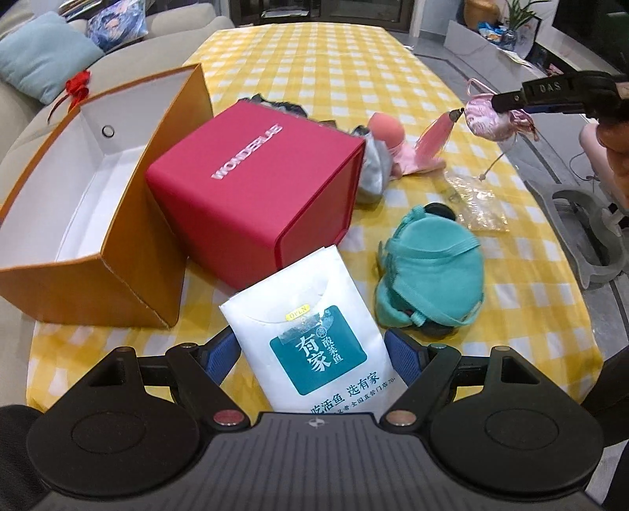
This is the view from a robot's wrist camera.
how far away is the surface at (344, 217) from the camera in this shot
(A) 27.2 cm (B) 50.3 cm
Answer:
(A) 27.2 cm
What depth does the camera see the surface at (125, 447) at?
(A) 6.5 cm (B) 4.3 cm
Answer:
(B) 4.3 cm
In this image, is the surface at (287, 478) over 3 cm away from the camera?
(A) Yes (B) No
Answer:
(A) Yes
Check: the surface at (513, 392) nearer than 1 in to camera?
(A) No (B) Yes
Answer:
(A) No
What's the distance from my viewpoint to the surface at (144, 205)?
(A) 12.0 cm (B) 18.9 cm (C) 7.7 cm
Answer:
(B) 18.9 cm
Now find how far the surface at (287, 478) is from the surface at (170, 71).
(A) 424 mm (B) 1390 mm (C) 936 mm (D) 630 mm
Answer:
(A) 424 mm
